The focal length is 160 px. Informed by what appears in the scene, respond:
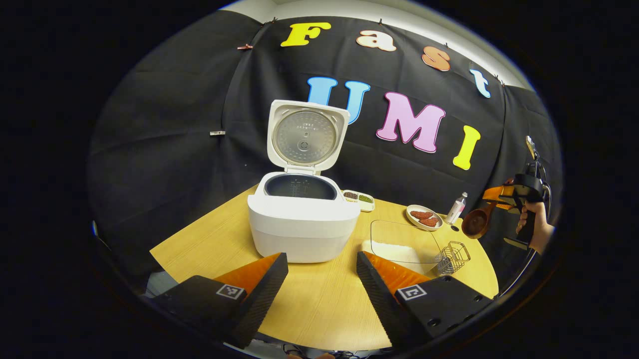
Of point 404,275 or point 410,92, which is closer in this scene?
point 404,275

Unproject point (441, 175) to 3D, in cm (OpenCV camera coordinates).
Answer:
(70.6, -4.8, 72.8)

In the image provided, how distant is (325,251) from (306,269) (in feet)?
0.296

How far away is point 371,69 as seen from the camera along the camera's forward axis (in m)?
0.598

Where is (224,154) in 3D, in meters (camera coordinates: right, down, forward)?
(-0.589, -0.200, 0.856)

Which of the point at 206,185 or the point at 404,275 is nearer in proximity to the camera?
the point at 404,275

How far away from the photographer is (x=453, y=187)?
0.727 metres

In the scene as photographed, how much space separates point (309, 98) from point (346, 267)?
34.00 inches

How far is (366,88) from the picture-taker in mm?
655

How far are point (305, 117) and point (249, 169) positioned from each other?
64.3cm

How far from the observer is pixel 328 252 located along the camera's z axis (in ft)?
1.020

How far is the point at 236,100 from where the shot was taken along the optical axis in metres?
0.754

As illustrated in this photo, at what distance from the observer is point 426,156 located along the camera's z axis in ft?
2.347

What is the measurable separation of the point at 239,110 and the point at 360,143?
0.745 meters

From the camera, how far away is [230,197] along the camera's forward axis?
0.958 m

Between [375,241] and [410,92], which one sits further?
[410,92]

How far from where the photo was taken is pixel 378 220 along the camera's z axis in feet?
1.967
